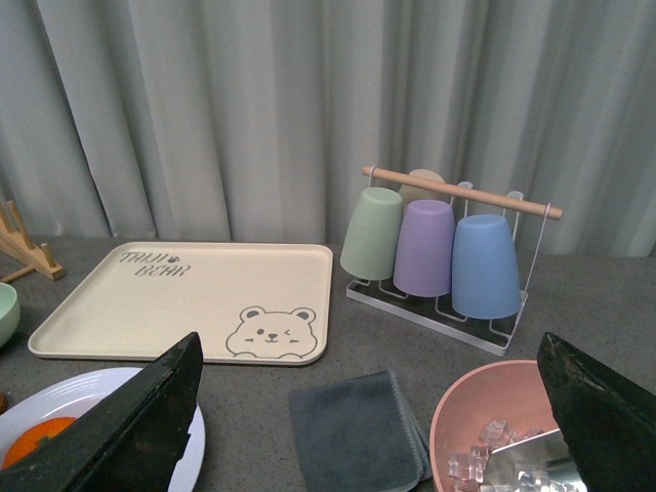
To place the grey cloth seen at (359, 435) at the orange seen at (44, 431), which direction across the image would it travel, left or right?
Left.

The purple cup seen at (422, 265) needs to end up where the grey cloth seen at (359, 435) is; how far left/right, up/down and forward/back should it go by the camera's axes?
84 millimetres to the left, then 163 millimetres down, then 94 millimetres back.

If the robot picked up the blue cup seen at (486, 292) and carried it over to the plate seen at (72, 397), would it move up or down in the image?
Down.

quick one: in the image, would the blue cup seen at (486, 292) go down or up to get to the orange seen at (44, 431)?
Down.

